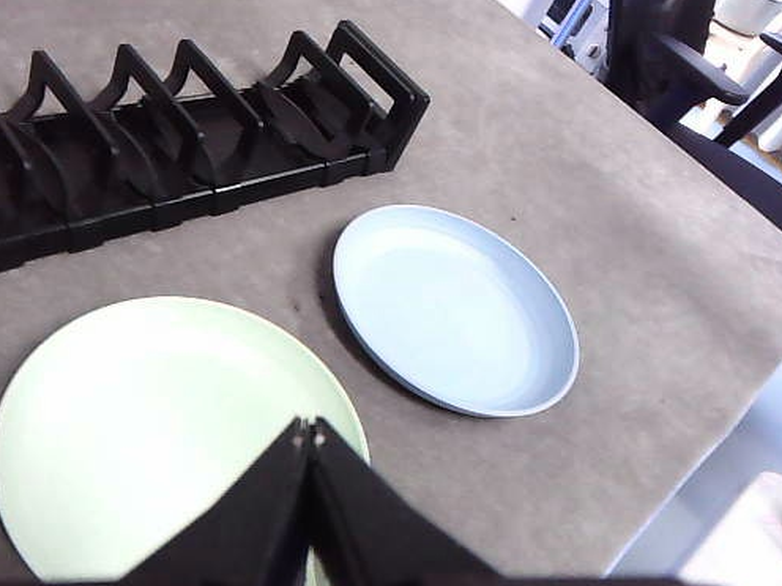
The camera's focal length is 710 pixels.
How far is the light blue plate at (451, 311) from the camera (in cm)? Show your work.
Actual span ≈ 20.0 cm
Opposite edges: (347, 226), (560, 396)
Span in the image = sqrt((560 - 347)^2 + (396 - 226)^2) = 273 px
Depth = focal length * actual span / span in the image = 710 * 20.0 / 273 = 52.0 cm
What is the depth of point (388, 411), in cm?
47.3
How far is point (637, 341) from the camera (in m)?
0.616
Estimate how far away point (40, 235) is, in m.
0.443
